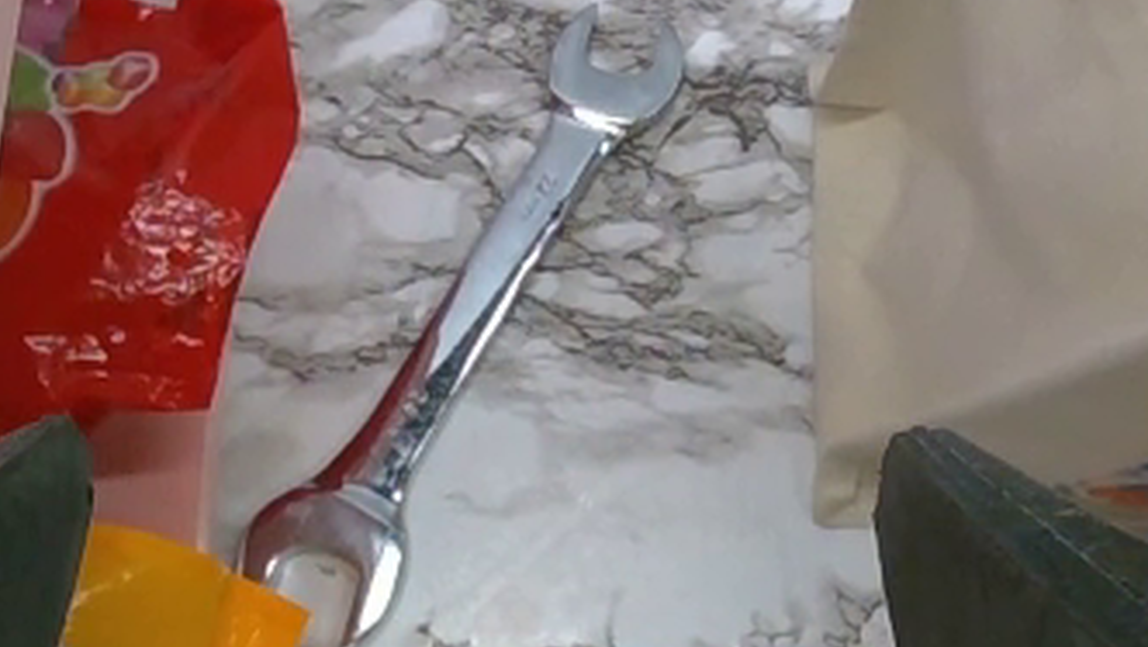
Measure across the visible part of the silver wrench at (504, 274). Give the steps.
Actual span ~ 18.1 cm
Edge pixels: (323, 562), (632, 74)
Span in pixels = sqrt((632 - 323)**2 + (562 - 74)**2) = 578 px
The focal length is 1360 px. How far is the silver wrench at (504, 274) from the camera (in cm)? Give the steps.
Distance from the camera = focal length * actual span / span in pixels = 1360 * 18.1 / 578 = 42.6 cm
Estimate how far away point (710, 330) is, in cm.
41.2
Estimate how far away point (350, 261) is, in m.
0.425
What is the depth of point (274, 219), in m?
0.432
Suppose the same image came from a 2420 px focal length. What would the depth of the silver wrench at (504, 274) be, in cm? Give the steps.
Distance from the camera = focal length * actual span / span in pixels = 2420 * 18.1 / 578 = 75.8 cm
